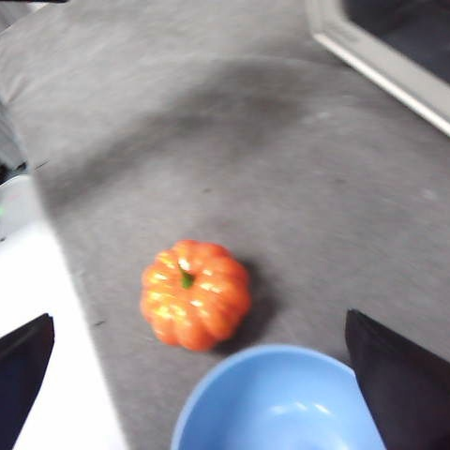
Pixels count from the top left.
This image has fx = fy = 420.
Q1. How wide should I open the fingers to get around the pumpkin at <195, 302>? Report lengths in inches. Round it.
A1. approximately 3 inches

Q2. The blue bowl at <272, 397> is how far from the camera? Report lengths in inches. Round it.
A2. approximately 11 inches

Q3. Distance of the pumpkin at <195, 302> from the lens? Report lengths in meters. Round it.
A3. approximately 0.30 meters

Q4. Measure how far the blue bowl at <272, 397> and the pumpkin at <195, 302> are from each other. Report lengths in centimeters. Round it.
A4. approximately 8 centimeters

